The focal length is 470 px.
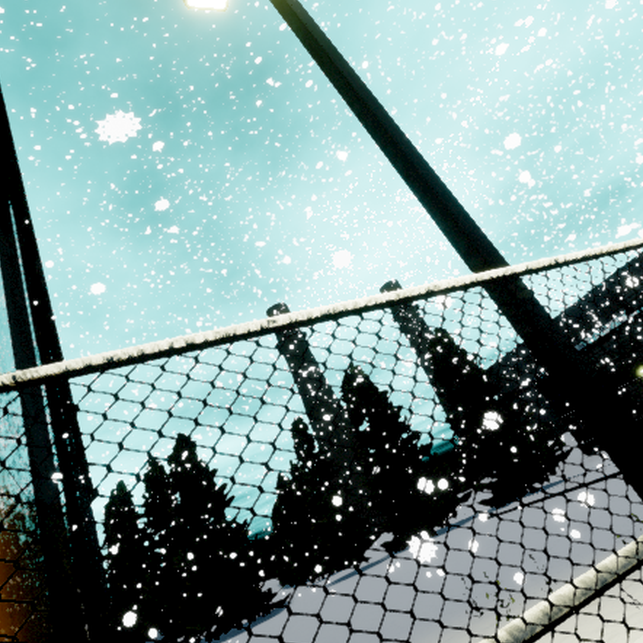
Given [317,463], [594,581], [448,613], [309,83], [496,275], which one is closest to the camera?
[594,581]

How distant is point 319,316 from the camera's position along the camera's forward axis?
8.15 ft

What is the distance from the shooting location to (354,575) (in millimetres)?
31191

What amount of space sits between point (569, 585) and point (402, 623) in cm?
1097

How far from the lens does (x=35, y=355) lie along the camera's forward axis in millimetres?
11301

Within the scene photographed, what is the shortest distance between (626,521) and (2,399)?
13847mm

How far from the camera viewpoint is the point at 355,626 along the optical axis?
1357cm

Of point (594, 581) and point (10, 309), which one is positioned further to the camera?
point (10, 309)

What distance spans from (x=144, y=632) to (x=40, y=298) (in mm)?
40963

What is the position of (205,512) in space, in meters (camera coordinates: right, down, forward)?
(-9.12, 14.78, 35.44)

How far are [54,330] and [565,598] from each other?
75.0 ft

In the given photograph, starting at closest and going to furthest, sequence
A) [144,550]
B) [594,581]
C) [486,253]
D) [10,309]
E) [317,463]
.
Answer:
[594,581] → [486,253] → [10,309] → [317,463] → [144,550]

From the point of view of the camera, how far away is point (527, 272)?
3316 mm

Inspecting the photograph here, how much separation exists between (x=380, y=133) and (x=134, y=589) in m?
53.1

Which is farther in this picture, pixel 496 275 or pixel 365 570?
pixel 365 570

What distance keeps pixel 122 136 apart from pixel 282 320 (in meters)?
1.12

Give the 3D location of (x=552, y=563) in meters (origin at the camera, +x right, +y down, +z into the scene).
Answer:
(4.90, 5.24, 10.85)

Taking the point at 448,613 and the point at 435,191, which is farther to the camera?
the point at 448,613

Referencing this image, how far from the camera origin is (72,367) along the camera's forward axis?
6.10 ft

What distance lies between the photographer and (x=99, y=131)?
1.72 meters

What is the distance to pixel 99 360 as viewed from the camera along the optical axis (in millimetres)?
1909

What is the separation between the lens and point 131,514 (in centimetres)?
5584

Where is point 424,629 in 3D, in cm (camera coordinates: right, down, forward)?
(203, 631, 999)
